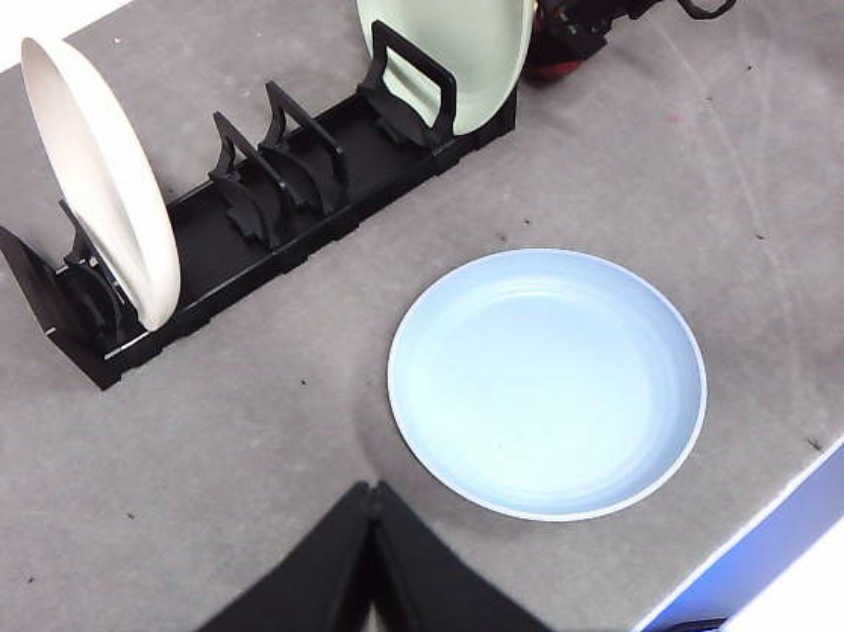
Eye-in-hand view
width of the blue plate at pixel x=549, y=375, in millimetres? I'd estimate 201 millimetres.
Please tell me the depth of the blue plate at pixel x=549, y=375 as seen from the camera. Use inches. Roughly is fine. The blue plate at pixel x=549, y=375 sits about 18 inches away.
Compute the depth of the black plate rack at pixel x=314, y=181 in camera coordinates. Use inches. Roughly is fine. The depth is 22 inches.
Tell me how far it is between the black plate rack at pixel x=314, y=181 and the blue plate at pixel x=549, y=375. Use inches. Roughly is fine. It's about 10 inches.
